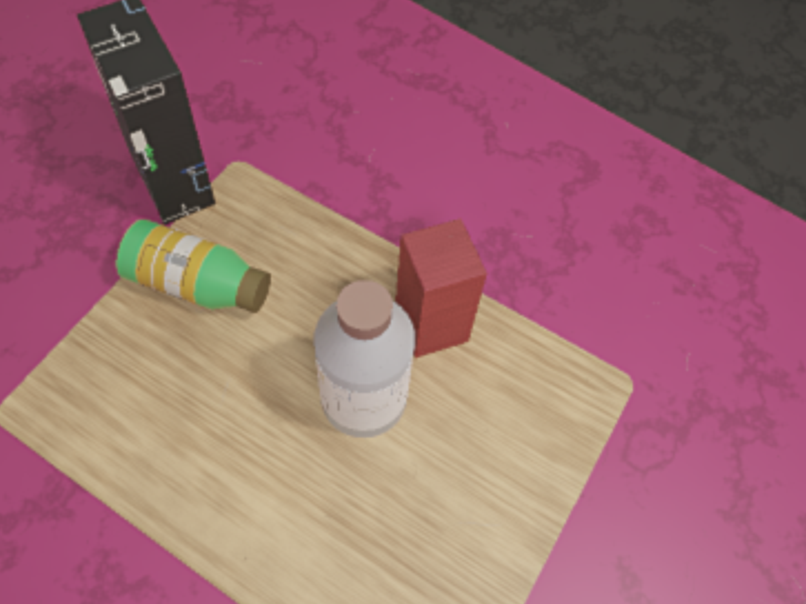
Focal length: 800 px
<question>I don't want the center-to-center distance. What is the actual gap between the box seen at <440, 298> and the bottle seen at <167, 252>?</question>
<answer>8.9 cm</answer>
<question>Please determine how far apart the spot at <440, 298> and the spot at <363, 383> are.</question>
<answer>7.7 cm</answer>
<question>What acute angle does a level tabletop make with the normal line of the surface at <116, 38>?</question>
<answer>90°</answer>
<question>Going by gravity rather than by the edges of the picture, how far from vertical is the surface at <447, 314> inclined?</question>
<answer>0°</answer>
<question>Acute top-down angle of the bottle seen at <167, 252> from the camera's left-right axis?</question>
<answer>20°</answer>
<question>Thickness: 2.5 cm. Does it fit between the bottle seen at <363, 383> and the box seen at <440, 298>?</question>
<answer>no</answer>
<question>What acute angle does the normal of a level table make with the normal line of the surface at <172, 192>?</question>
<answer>90°</answer>
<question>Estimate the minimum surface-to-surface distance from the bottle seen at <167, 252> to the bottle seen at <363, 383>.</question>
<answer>6.4 cm</answer>
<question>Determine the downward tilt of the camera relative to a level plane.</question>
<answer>62°</answer>
